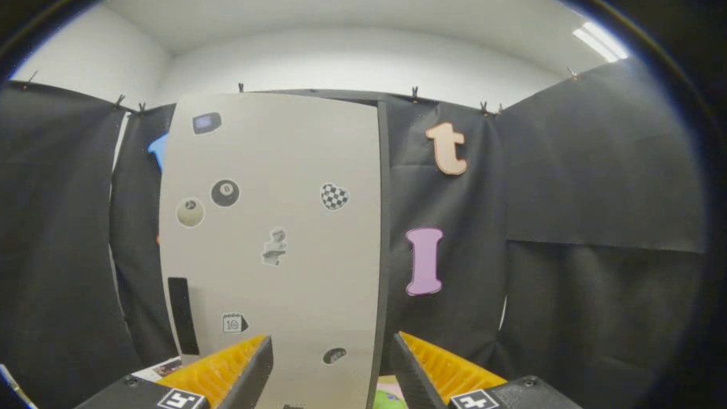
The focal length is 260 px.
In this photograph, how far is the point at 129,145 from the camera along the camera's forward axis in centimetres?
75.4

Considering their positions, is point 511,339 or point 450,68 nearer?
point 511,339

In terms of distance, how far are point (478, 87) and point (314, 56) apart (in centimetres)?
89.9

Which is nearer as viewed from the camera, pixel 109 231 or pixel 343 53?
pixel 109 231

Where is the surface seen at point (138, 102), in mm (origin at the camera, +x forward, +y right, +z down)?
(809, -1054, -671)

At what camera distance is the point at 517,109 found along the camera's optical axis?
39.62 inches

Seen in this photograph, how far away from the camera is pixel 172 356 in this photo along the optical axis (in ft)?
2.183

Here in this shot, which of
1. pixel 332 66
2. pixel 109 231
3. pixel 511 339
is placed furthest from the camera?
pixel 332 66

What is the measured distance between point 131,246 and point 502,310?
165.5 centimetres

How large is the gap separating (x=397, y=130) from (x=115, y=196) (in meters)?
1.236

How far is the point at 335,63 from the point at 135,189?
115.8cm

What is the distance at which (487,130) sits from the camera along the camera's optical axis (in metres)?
1.151

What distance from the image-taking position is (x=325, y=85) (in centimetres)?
110.0

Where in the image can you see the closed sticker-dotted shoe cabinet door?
(276, 267)

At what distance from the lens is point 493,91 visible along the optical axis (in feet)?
4.054

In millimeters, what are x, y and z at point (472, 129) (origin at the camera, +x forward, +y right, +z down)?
(1130, 529, -430)

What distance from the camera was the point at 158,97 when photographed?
3.191 ft

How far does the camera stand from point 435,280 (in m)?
0.961
